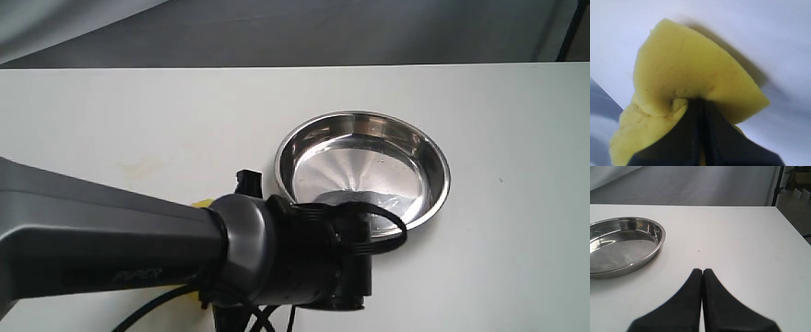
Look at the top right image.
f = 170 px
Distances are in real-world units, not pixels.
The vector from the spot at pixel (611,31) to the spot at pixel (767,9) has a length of 19 centimetres.
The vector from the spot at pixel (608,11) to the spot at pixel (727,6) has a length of 14 centimetres.
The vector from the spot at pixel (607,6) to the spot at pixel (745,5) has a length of 15 centimetres.
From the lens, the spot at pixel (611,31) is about 22 centimetres away.
